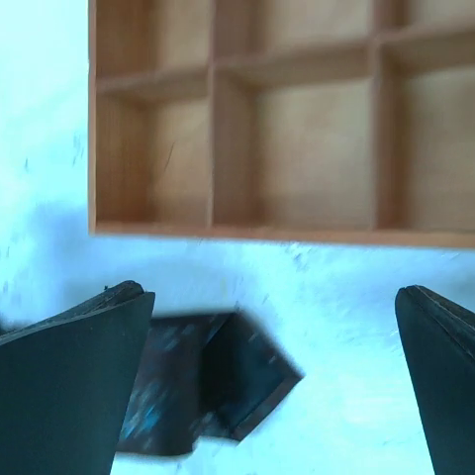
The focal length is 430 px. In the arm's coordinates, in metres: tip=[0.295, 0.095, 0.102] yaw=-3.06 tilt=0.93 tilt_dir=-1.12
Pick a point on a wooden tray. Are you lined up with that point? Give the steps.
Wooden tray: at (401, 123)
Where the gripper would land if it went straight down: (351, 265)
Offset right in the image: about 0.027 m
Offset up in the image: about 0.076 m
Image right, in the arm's axes = (cos(yaw), sin(yaw)) = (cos(-3.06), sin(-3.06)) = (-0.997, -0.082)
Image up, in the arm's axes = (-sin(yaw), cos(yaw)) = (0.082, -0.997)
Move = offset right * image right + offset up * image up = 0.027 * (-0.997, -0.082) + 0.076 * (0.082, -0.997) = (-0.021, -0.078) m
Goal = tip + move = (0.295, 0.095) + (-0.021, -0.078) = (0.274, 0.017) m
Distance to move = sqrt((-0.021)^2 + (-0.078)^2) = 0.081 m
Lined up (within 0.02 m)? 0.081 >= 0.02, so no
